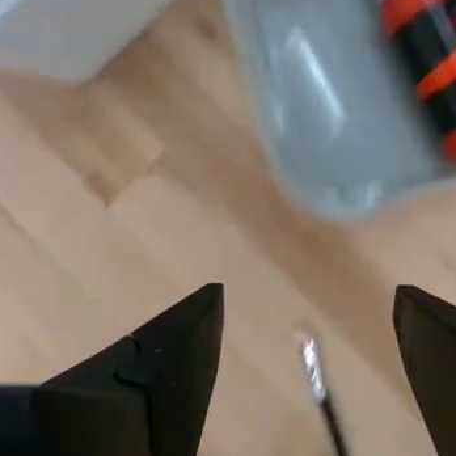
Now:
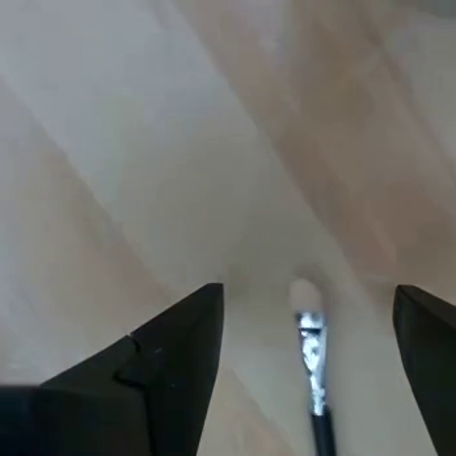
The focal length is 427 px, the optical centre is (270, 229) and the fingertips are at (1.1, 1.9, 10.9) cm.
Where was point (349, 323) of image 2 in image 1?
[331, 350]
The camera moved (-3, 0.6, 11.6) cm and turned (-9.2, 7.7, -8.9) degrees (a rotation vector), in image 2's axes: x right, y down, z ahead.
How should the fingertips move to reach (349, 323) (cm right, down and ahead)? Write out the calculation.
In image 1: (331, 350)
Lens distortion: small
Without the rotation = (331, 350) rotated by (9.2, -7.7, 8.9) degrees = (259, 281)
Shift in x = 259 - 349 = -90 px
Pixels from centre = 259 - 270 = -11 px
Depth = (focal length × move right - pixels from centre × move ahead) / shift = (427 × (-3) - (-11) × 11.6) / (-90) = (-1281 - (-127.6)) / (-90) = -1153.4 / (-90) = 12.8 cm
Right of the camera = (x - centre x) × depth / focal length = (349 - 270) × 12.8 / 427 = 2.4 cm
Down from the camera = (y - centre y) × depth / focal length = (323 - 229) × 12.8 / 427 = 2.8 cm
Offset = (right, down, depth) - fingertips = (2.4, 2.8, 12.8) - (1.1, 1.9, 10.9) = (1.3, 0.9, 1.9) cm
Would closing now pinch that exact spot? maybe
